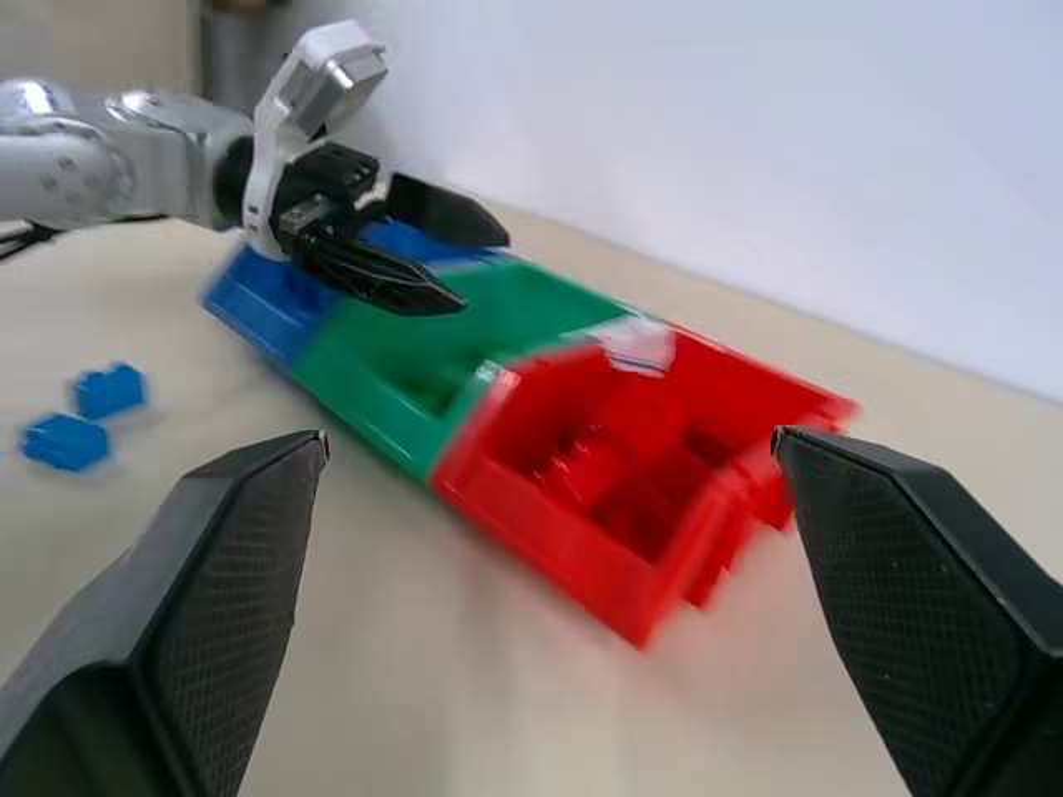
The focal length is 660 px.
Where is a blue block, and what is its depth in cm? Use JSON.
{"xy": [60, 440], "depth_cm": 29.8}
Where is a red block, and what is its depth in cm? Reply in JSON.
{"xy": [628, 482], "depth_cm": 28.7}
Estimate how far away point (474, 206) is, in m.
0.367
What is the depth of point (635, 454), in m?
0.286
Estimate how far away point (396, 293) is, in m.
0.299
